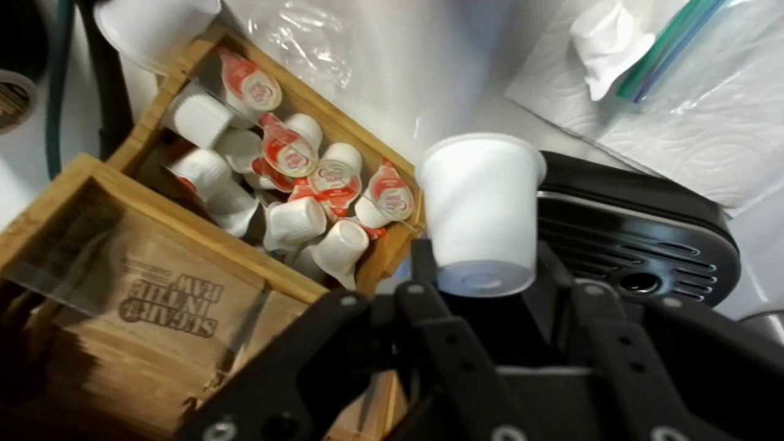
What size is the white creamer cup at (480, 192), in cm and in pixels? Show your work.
Actual span ≈ 5.8 cm
Edges: (480, 133), (480, 296)
Span in the image = 296 − 133 = 163 px
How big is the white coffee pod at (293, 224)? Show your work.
Actual span ≈ 3.9 cm
Edges: (266, 224), (326, 224)
Span in the image = 326 − 266 = 60 px
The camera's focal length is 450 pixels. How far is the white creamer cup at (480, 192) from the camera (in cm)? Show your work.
Depth = focal length × actual span ÷ span in the image = 450 × 5.8 ÷ 163 = 16.0 cm
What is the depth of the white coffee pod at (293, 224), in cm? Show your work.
Depth = focal length × actual span ÷ span in the image = 450 × 3.9 ÷ 60 = 29.2 cm
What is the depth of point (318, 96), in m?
0.28
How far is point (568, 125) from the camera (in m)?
0.27
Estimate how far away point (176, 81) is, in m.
0.23
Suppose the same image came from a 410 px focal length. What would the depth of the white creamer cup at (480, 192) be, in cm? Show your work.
Depth = focal length × actual span ÷ span in the image = 410 × 5.8 ÷ 163 = 14.6 cm
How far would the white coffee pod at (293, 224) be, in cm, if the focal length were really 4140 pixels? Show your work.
Depth = focal length × actual span ÷ span in the image = 4140 × 3.9 ÷ 60 = 269.1 cm
